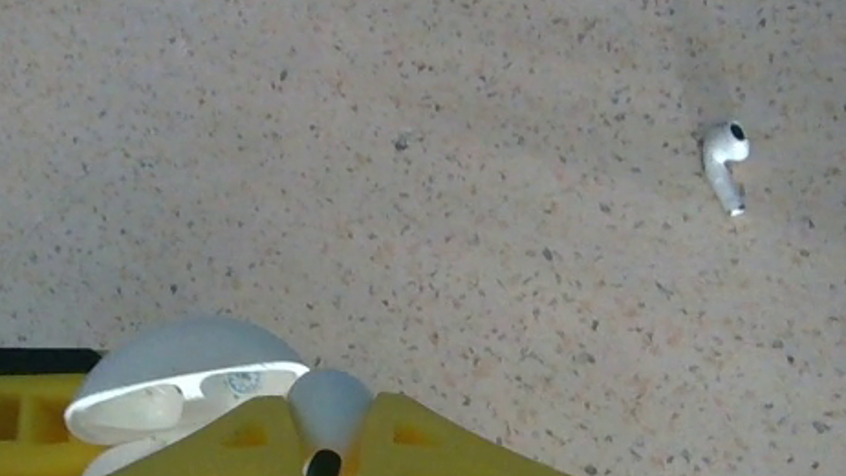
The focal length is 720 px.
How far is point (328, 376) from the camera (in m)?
0.089
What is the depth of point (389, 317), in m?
0.277
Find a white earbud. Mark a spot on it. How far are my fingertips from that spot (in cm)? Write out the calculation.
Where the fingertips would meet: at (332, 440), depth ≈ 9.3 cm
White earbud: at (727, 143), depth ≈ 24.0 cm
Ahead = object depth − fingertip depth = 24.0 − 9.3 = 14.7 cm
Right of the fingertips ≈ 13.6 cm
Down from the fingertips ≈ -4.5 cm
Straight-line distance = √(ahead² + right² + down²) = √(14.7² + 13.6² + (-4.5)²) = 20.5 cm
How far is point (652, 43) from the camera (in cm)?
27.0
